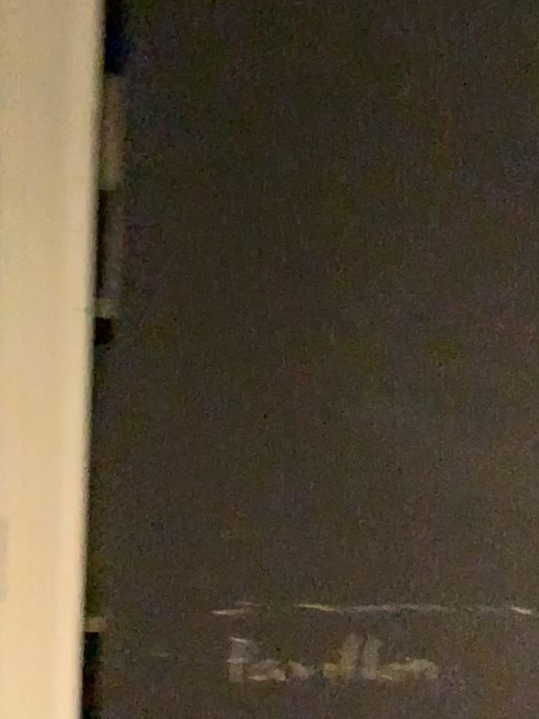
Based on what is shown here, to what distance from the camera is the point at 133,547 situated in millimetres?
1384

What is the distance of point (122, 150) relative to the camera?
1.15 meters

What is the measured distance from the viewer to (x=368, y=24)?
1.12 meters

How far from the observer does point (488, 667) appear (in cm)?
154

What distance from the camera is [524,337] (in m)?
1.32

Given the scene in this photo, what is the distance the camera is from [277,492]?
137 cm

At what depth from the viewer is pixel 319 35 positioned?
1.12 metres

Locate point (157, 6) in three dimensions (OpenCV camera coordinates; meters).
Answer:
(-0.10, -0.31, 1.09)

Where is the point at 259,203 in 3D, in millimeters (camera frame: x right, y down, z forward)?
(-9, -145, 1200)

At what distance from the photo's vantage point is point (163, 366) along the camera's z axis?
128 centimetres

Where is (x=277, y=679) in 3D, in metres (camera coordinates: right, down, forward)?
(0.01, 0.36, 1.50)

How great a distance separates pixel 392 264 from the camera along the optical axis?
1.25 metres
